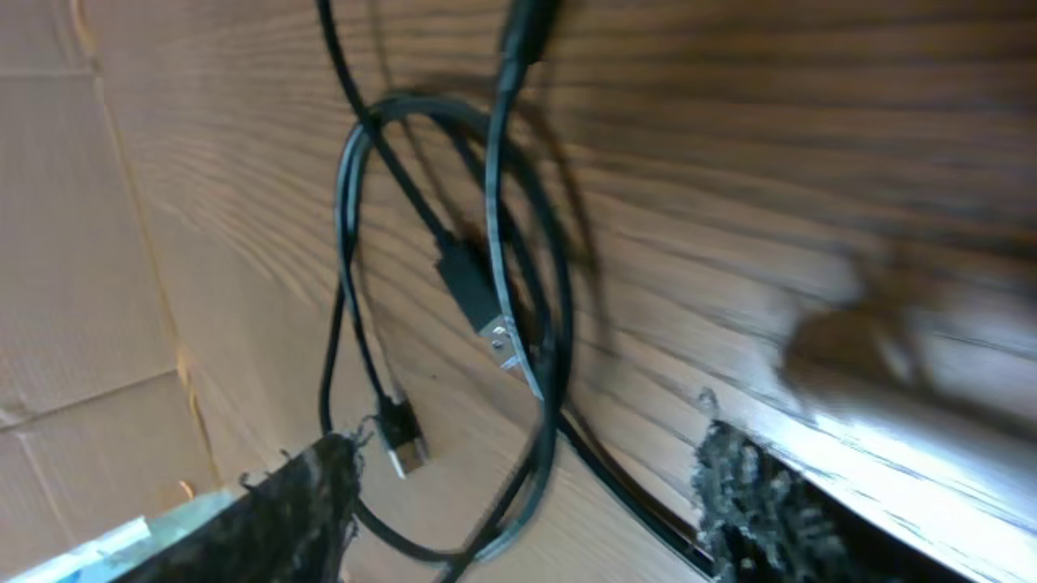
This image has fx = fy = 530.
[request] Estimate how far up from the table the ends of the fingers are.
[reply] 50mm.
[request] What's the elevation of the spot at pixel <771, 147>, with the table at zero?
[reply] 0mm.
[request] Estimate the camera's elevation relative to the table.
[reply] 101mm.
